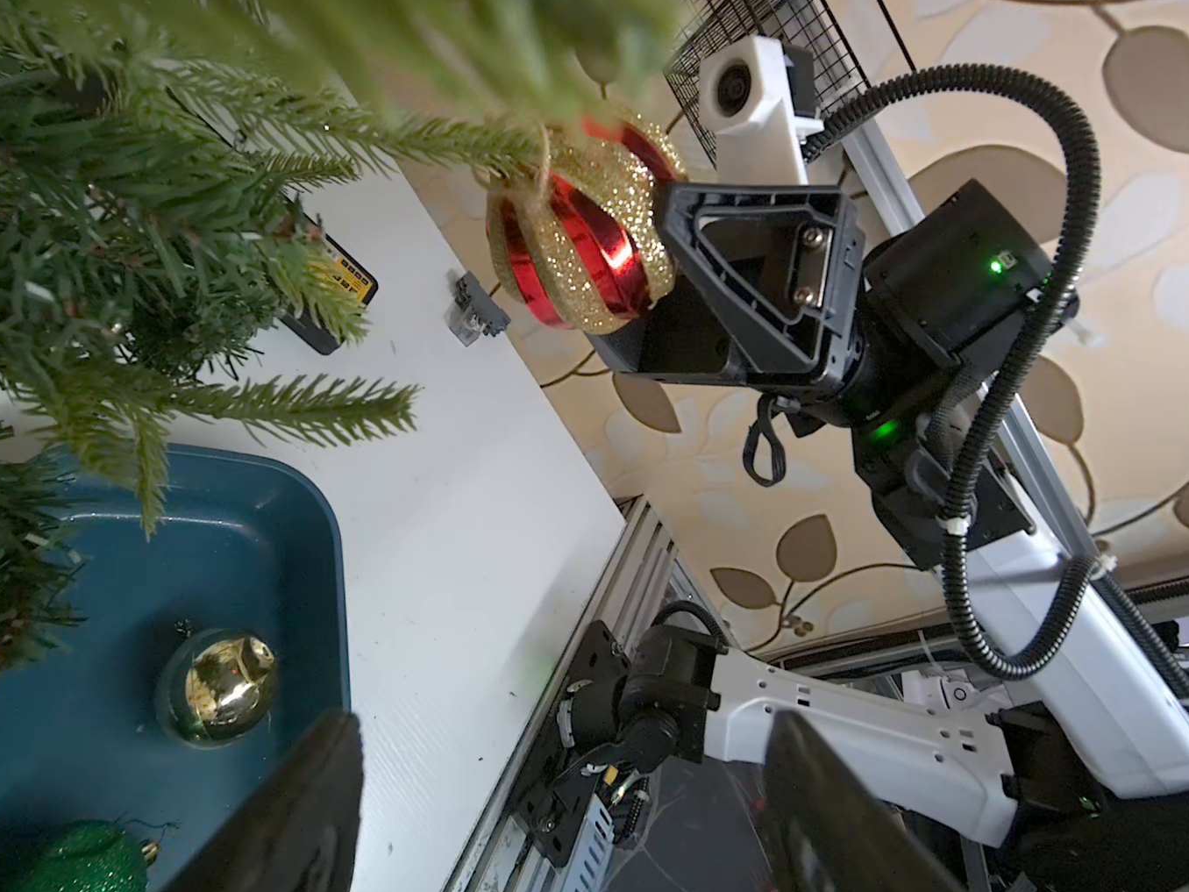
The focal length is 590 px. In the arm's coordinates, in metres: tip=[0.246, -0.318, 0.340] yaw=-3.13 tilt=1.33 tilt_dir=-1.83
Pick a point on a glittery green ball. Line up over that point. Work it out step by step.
Glittery green ball: at (79, 887)
Going straight down, the gripper lands at: (62, 881)
Error right in the image ≈ 0.006 m
Error up in the image ≈ -0.002 m
Image right, in the arm's axes = (cos(yaw), sin(yaw)) = (cos(-3.13), sin(-3.13)) = (-1.000, -0.012)
Image up, in the arm's axes = (-sin(yaw), cos(yaw)) = (0.012, -1.000)
Move = error right · image right + error up · image up = 0.006 · (-1.000, -0.012) + (-0.002) · (0.012, -1.000) = (-0.006, 0.002) m
Target = tip + move = (0.246, -0.318) + (-0.006, 0.002) = (0.240, -0.316) m
Length of the move = √((-0.006)² + 0.002²) = 0.006 m
Already lined up (within 0.02 m)? 0.006 < 0.02, so yes
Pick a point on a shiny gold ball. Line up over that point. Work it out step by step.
Shiny gold ball: at (213, 697)
Going straight down, the gripper lands at: (62, 881)
Error right in the image ≈ 0.032 m
Error up in the image ≈ 0.074 m
Image right, in the arm's axes = (cos(yaw), sin(yaw)) = (cos(-3.13), sin(-3.13)) = (-1.000, -0.012)
Image up, in the arm's axes = (-sin(yaw), cos(yaw)) = (0.012, -1.000)
Move = error right · image right + error up · image up = 0.032 · (-1.000, -0.012) + 0.074 · (0.012, -1.000) = (-0.031, -0.074) m
Target = tip + move = (0.246, -0.318) + (-0.031, -0.074) = (0.215, -0.392) m
Length of the move = √((-0.031)² + (-0.074)²) = 0.080 m
Already lined up (within 0.02 m)? 0.080 ≥ 0.02, so no
